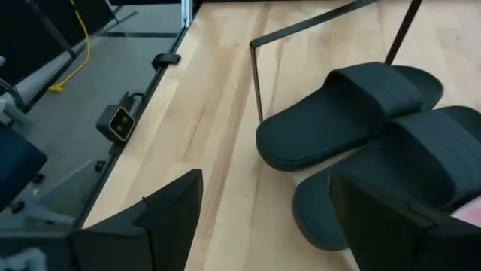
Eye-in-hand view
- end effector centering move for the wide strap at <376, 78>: 14 centimeters right, 2 centimeters up.
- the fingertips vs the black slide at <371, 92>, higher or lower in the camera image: Lower.
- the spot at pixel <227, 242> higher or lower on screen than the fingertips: Lower.
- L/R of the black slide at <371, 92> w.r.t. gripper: Right.
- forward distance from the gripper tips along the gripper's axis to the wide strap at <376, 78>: 18 centimeters.
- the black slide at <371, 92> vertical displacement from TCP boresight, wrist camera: 1 centimeter up.
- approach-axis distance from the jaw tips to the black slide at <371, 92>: 16 centimeters.
